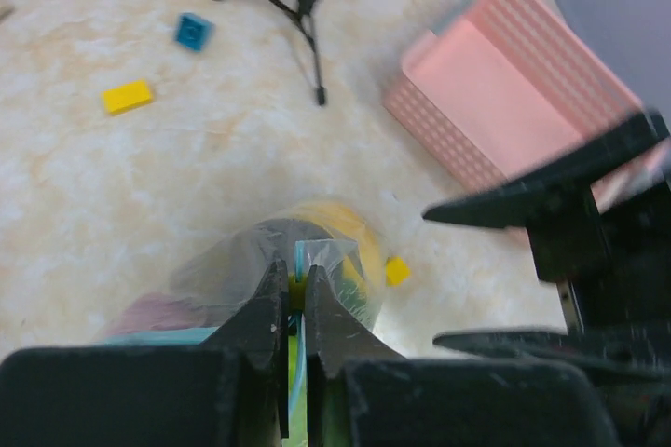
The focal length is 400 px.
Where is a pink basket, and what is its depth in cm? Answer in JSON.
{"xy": [506, 93], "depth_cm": 54.7}
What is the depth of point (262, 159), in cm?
47.0
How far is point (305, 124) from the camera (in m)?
0.487
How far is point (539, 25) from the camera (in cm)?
49.4
